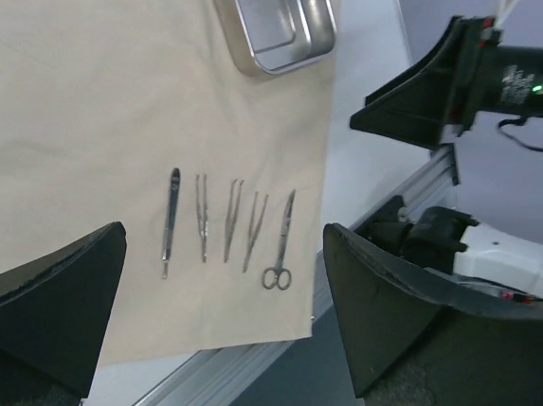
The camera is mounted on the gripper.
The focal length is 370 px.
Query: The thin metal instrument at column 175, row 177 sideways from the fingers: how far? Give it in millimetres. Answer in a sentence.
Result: Seen from the wrist camera, the thin metal instrument at column 175, row 177 is offset from the fingertips by 65 millimetres to the left.
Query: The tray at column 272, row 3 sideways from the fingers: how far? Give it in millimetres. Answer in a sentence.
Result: Seen from the wrist camera, the tray at column 272, row 3 is offset from the fingertips by 44 millimetres to the right.
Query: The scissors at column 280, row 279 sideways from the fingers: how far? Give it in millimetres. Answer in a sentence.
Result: Seen from the wrist camera, the scissors at column 280, row 279 is offset from the fingertips by 61 millimetres to the right.
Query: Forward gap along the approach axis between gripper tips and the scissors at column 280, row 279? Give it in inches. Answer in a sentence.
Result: The approach-axis offset between the TCP and the scissors at column 280, row 279 is 5.5 inches.
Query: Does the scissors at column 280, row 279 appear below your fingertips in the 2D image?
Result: Yes.
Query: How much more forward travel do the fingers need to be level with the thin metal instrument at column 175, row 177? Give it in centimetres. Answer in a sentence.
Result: The axial distance from the jaws to the thin metal instrument at column 175, row 177 is 18.3 centimetres.
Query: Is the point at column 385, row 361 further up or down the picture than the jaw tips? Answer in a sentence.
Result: In the picture, the point at column 385, row 361 appears further down.
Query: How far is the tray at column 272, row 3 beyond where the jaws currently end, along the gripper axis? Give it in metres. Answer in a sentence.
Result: The forward distance from the fingertips along the tool axis to the tray at column 272, row 3 is 0.414 metres.
